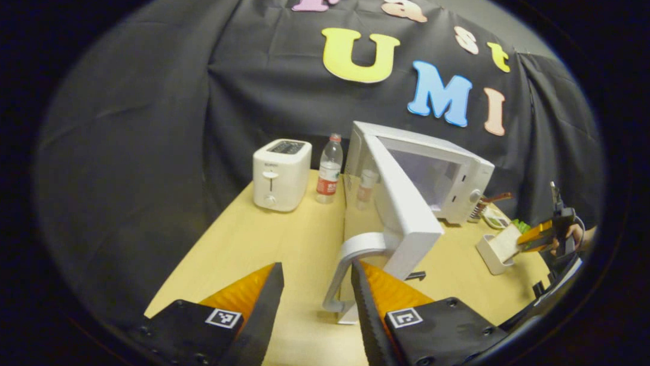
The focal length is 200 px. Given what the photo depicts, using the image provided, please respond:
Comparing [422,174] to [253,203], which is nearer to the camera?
[253,203]

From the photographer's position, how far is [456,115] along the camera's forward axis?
2.428 ft

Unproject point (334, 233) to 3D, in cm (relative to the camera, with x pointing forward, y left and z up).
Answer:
(46.6, -2.5, -14.4)

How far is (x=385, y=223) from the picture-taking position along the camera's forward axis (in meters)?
0.152

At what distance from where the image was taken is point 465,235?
499 mm

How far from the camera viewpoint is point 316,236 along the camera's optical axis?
0.445 metres

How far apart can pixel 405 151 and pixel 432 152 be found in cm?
8.5

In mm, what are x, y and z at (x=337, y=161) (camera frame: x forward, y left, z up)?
(559, -37, 73)

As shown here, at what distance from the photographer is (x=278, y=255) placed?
1.193 feet

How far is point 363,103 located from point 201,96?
688 millimetres

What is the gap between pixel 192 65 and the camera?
1.570 feet

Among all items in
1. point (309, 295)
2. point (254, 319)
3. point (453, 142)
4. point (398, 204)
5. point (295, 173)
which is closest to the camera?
point (254, 319)

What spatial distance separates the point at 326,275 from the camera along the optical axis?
33.2 centimetres

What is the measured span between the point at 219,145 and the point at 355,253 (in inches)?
32.57

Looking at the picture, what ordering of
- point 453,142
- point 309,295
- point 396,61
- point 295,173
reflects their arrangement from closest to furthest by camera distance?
point 309,295
point 295,173
point 396,61
point 453,142

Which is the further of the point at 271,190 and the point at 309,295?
the point at 271,190

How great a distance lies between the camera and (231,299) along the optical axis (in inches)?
3.01

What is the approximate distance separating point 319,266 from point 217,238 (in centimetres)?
23.3

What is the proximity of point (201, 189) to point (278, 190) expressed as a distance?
52.3cm

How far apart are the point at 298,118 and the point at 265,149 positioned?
0.307 metres

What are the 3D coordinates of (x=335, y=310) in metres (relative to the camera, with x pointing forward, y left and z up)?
(0.199, -0.015, -0.189)

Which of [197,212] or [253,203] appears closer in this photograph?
[253,203]

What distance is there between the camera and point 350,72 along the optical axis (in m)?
0.668
